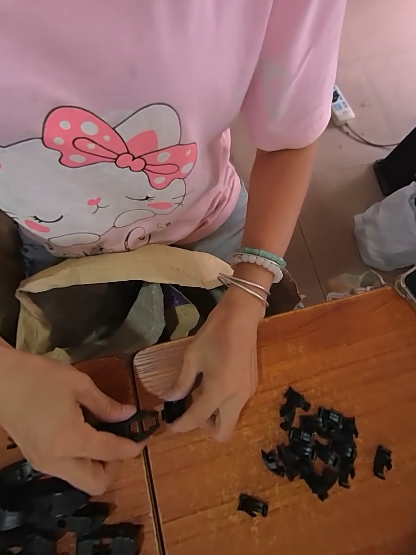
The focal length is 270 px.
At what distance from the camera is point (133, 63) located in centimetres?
13.1

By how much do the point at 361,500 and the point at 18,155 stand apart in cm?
39.8

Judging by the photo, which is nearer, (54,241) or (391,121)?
(54,241)

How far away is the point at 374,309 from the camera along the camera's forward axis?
30.4 centimetres

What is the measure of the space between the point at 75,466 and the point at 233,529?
16.2 cm

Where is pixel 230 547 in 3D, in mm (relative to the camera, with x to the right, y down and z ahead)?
(20, 244, 244)

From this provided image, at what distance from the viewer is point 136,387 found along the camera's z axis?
10.85 inches

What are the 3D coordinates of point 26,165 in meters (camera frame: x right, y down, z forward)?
(-0.117, -0.073, 0.174)

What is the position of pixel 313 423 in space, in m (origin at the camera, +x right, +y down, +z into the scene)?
(0.106, 0.145, 0.269)

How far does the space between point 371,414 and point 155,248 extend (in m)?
0.300

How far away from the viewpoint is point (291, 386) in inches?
11.04

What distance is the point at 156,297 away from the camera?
1.172 ft

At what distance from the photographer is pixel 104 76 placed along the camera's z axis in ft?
0.437

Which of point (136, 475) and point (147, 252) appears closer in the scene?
point (136, 475)

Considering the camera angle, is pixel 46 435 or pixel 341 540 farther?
pixel 341 540

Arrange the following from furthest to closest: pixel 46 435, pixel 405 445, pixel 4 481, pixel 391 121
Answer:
pixel 391 121, pixel 405 445, pixel 4 481, pixel 46 435

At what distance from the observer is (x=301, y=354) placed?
0.946ft

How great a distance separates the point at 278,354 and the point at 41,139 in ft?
0.891

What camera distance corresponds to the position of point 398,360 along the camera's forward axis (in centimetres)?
28.9

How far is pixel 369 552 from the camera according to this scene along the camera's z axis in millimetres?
247

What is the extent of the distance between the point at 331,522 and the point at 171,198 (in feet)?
1.103

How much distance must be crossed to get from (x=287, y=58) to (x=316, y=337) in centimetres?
25.1

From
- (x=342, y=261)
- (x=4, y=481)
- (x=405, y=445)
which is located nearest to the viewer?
(x=4, y=481)
